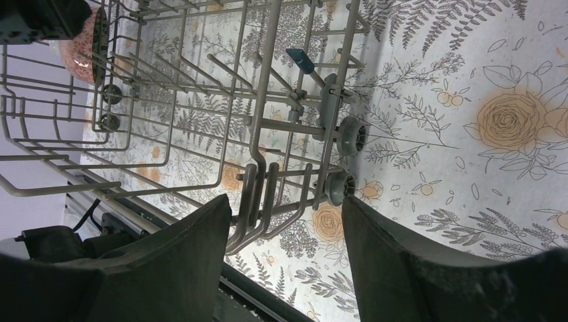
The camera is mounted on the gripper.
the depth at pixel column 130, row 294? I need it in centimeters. It's about 5.6 cm away.
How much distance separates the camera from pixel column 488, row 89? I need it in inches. Estimated at 8.6 in.
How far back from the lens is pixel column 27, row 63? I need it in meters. Maybe 0.572 m.
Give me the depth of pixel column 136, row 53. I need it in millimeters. Close to 502 mm.
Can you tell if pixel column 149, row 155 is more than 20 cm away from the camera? yes
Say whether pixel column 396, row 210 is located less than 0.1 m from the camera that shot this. no
